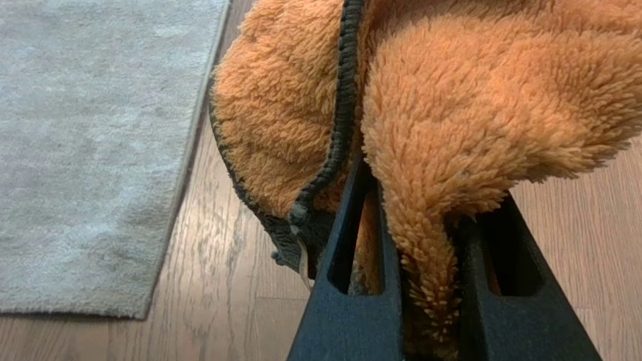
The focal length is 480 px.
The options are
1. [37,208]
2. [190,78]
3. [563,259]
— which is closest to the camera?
[563,259]

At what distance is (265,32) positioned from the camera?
0.434ft

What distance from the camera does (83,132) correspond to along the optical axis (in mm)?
844

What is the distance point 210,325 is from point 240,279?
7.3 centimetres

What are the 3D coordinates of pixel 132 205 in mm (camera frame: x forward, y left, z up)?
(768, 287, -37)

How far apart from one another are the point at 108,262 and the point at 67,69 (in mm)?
400

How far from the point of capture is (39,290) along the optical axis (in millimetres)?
715

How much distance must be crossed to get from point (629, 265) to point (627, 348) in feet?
0.417

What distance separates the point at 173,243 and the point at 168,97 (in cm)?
27.3

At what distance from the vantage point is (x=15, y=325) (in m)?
0.711

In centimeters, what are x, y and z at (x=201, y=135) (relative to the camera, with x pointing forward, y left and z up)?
(83.2, 20.1, 7.8)

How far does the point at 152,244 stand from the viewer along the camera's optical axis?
74.1 cm

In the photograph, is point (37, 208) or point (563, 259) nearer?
point (563, 259)

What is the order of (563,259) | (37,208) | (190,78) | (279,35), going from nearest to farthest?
(279,35)
(563,259)
(37,208)
(190,78)

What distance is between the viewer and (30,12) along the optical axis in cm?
97.9

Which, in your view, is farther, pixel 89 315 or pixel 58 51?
pixel 58 51

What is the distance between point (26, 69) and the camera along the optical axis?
0.913 meters

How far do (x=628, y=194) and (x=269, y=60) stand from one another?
808mm

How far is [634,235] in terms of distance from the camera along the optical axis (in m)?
0.703

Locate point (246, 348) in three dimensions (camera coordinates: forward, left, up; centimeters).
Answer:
(67.7, 10.0, -23.1)

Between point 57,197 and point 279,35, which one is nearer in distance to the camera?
point 279,35

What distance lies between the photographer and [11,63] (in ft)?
3.018

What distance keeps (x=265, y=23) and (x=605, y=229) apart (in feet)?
2.490
